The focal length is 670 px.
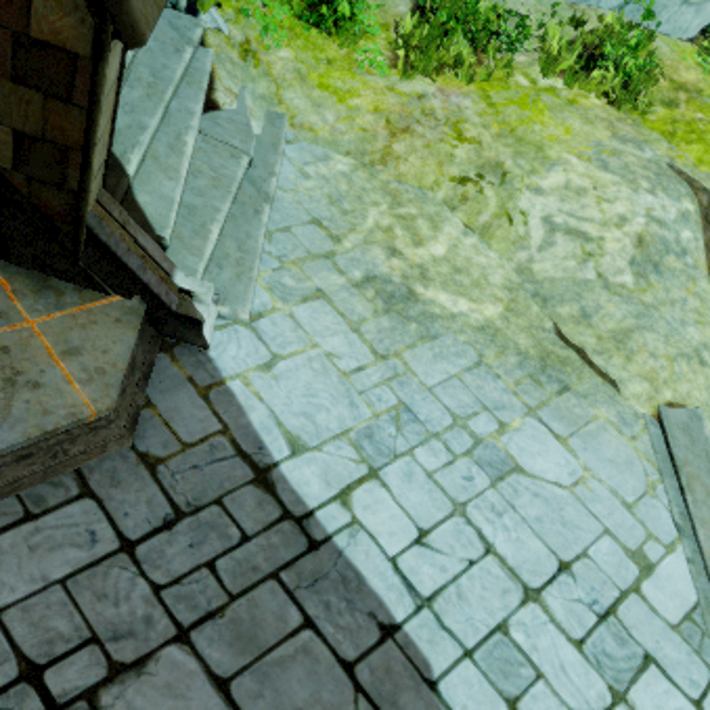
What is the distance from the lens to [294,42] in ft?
31.1

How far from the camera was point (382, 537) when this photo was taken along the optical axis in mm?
5264

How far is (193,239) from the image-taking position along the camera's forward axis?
634 centimetres

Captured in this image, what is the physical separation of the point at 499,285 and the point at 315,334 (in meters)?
2.83

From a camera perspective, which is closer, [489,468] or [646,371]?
[489,468]

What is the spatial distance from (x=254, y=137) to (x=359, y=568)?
5225mm

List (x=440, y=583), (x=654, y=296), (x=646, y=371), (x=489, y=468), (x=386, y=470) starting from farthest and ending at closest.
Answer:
(x=654, y=296) → (x=646, y=371) → (x=489, y=468) → (x=386, y=470) → (x=440, y=583)

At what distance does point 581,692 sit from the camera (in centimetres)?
510

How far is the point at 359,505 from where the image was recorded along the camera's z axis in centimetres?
537

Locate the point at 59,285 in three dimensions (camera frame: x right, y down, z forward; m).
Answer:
(-2.36, -0.54, 5.18)

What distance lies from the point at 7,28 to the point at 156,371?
2.52 metres

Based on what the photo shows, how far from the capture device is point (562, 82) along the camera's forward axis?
1132 centimetres

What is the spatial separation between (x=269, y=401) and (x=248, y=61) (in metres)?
5.12

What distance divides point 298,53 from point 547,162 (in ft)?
11.8

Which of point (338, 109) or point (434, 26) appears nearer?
point (338, 109)

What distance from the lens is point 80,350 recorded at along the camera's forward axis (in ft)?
15.9

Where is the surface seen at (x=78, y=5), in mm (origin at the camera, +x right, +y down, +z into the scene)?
(-1603, -1973, 3966)

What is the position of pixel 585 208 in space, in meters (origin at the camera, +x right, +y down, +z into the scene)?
(2.86, -1.78, 9.57)

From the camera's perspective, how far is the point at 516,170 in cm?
969

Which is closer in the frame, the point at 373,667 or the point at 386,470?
the point at 373,667

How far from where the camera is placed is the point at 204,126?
7720mm

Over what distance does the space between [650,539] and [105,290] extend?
5.42 meters

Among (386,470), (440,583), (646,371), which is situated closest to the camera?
(440,583)
